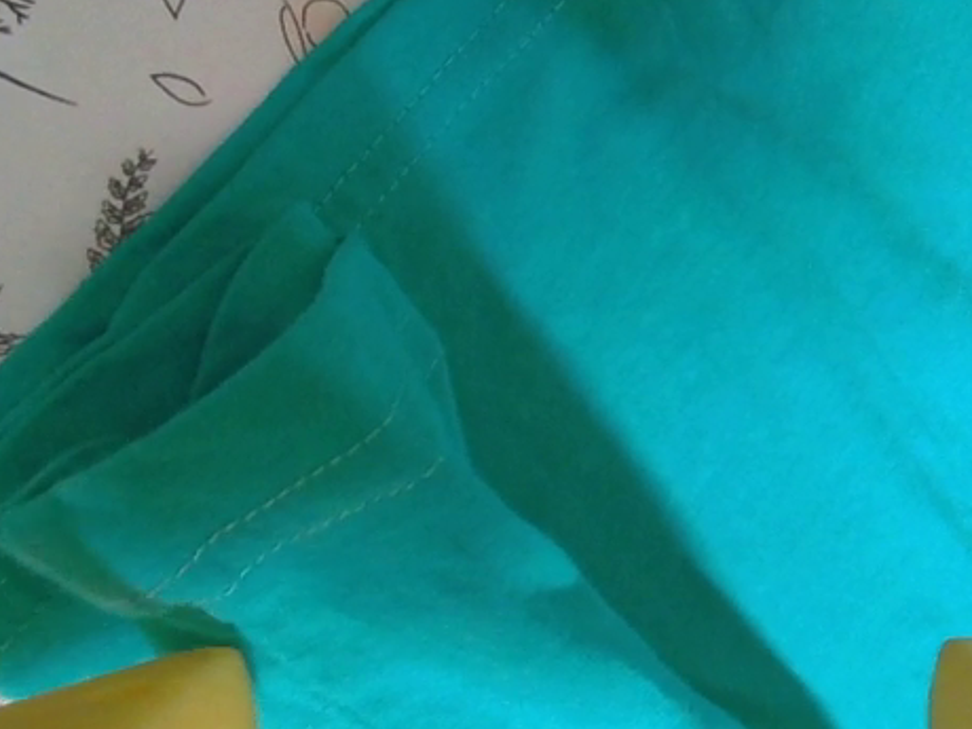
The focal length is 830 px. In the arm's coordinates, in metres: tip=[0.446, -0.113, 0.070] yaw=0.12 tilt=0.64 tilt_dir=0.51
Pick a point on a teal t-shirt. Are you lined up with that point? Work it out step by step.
Teal t-shirt: at (780, 294)
Where the gripper would land if lowered vertically: (488, 597)
Error right in the picture ≈ 0.083 m
Error up in the picture ≈ 0.032 m
Picture right, in the arm's axes = (cos(yaw), sin(yaw)) = (cos(0.12), sin(0.12)) = (0.993, 0.120)
Picture up, in the arm's axes = (-sin(yaw), cos(yaw)) = (-0.120, 0.993)
Move = error right × picture right + error up × picture up = 0.083 × (0.993, 0.120) + 0.032 × (-0.120, 0.993) = (0.079, 0.042) m
Target = tip + move = (0.446, -0.113) + (0.079, 0.042) = (0.525, -0.071) m
Distance to move = √(0.079² + 0.042²) = 0.089 m
Lined up (within 0.02 m)? 0.089 ≥ 0.02, so no
